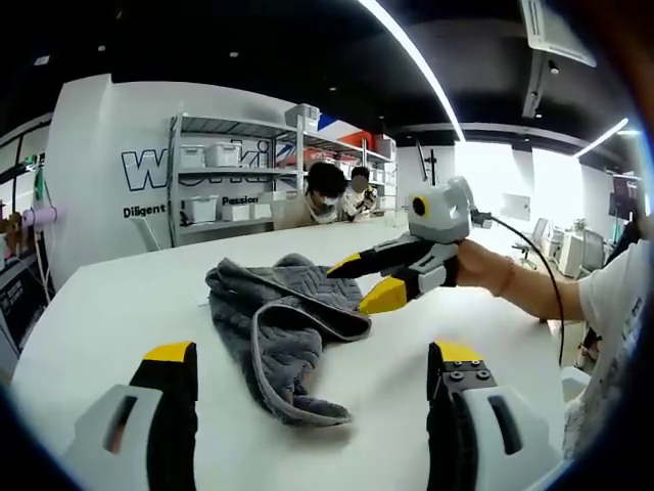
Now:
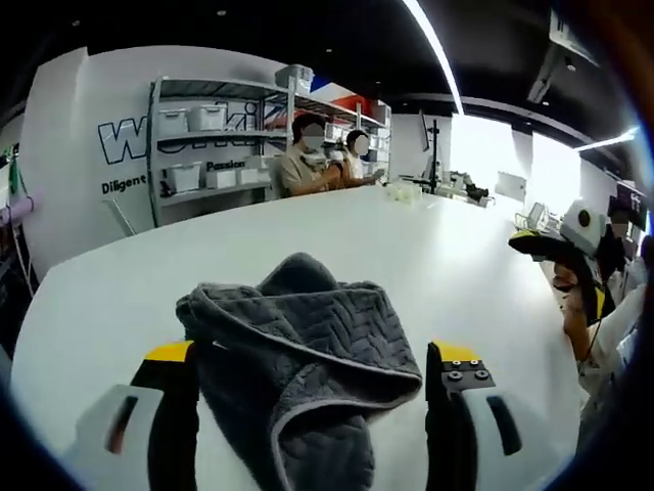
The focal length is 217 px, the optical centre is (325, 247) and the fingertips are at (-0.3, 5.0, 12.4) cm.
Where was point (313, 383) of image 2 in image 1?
[287, 303]
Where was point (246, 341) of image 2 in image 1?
[249, 282]
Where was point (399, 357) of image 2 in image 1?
[353, 308]
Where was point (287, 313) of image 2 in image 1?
[278, 274]
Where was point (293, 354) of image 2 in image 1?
[278, 290]
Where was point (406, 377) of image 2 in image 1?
[357, 318]
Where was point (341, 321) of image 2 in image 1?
[312, 279]
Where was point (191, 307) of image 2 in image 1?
[218, 271]
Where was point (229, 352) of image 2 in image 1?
[238, 295]
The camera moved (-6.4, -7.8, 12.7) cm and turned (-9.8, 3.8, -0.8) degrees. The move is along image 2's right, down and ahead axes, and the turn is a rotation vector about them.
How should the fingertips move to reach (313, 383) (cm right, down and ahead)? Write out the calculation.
In image 1: (287, 303)
Lens distortion: too large to triangulate
Depth by eye ≈ 15.0 cm
Right of the camera ≈ -1.0 cm
Down from the camera ≈ 10.9 cm
Offset = (right, down, depth) - fingertips = (-1.0, 10.9, 15.0) - (-0.3, 5.0, 12.4) = (-0.7, 5.9, 2.6) cm
Between the fingers? no
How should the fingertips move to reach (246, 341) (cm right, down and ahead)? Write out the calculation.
In image 1: (249, 282)
Lens distortion: too large to triangulate
Depth by eye ≈ 17.4 cm
Right of the camera ≈ -7.1 cm
Down from the camera ≈ 8.5 cm
Offset = (right, down, depth) - fingertips = (-7.1, 8.5, 17.4) - (-0.3, 5.0, 12.4) = (-6.8, 3.5, 5.0) cm
Between the fingers? no
